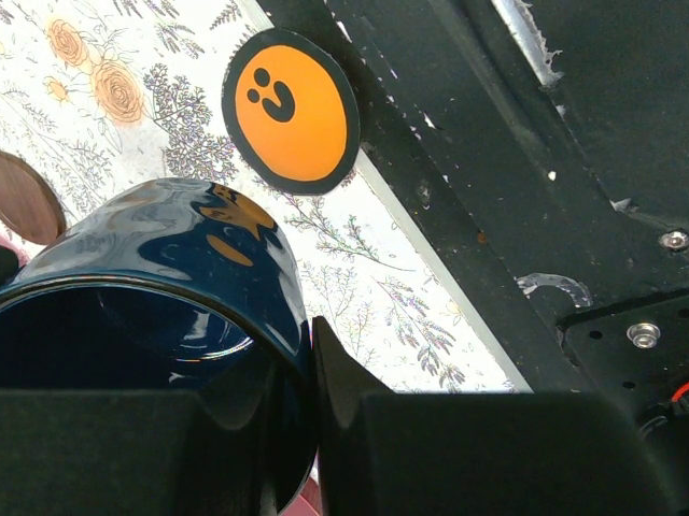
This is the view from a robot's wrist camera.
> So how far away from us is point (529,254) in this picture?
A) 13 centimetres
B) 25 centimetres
B)
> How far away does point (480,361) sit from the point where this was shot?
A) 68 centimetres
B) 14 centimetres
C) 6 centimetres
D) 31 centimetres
D)
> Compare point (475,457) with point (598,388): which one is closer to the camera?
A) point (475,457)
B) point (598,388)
A)
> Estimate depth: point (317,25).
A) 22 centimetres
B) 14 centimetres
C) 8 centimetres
A)
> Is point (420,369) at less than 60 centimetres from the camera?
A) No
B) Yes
B)
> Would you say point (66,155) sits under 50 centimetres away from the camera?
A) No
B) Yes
B)
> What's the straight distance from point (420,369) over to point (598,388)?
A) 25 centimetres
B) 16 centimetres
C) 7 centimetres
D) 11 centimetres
D)
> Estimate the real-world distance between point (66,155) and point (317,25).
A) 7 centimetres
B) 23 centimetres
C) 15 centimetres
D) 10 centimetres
B)
